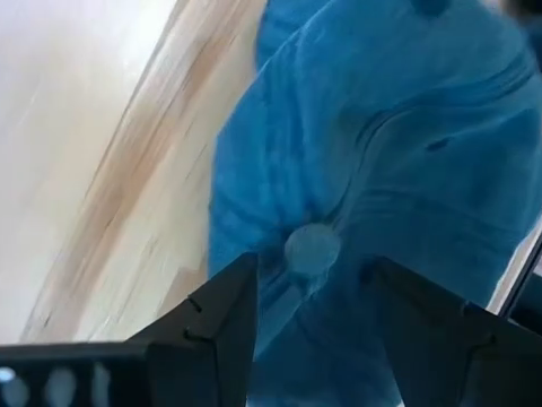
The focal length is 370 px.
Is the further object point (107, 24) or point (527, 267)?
point (527, 267)

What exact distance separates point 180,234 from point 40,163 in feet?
0.180

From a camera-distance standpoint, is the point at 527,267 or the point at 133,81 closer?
the point at 133,81

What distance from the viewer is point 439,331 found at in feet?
0.220

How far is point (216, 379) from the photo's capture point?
6.0 cm

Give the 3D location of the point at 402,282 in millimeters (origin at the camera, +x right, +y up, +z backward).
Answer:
(31, -19, -85)

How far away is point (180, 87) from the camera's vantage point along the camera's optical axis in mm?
135

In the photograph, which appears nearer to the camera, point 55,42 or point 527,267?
point 55,42

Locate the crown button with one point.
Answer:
(312,249)

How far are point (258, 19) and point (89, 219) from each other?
9.7 centimetres

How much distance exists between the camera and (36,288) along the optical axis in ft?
0.436

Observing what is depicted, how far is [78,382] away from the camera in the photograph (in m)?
0.036

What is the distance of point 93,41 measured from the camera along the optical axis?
0.391 ft

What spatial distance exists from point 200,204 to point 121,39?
0.065 m

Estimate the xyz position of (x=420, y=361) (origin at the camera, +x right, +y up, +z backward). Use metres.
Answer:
(0.031, -0.033, -0.075)

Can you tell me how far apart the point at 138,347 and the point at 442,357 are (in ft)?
0.185

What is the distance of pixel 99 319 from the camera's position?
147mm

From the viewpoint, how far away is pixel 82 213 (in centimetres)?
13.3
